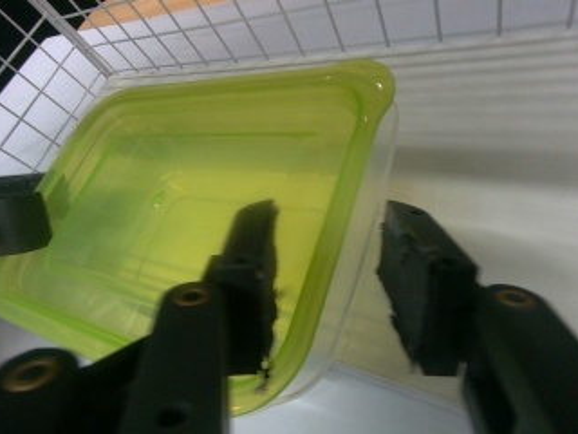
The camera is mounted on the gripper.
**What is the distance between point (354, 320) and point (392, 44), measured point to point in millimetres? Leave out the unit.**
142

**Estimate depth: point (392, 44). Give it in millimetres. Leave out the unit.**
200

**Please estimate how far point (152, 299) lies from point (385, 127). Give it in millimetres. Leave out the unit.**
129

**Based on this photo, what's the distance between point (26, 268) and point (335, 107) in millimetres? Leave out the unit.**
142

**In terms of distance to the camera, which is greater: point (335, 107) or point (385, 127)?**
point (335, 107)

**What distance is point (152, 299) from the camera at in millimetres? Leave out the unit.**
180

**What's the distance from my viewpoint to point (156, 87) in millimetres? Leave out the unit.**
180

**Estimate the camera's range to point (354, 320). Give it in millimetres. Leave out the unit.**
141

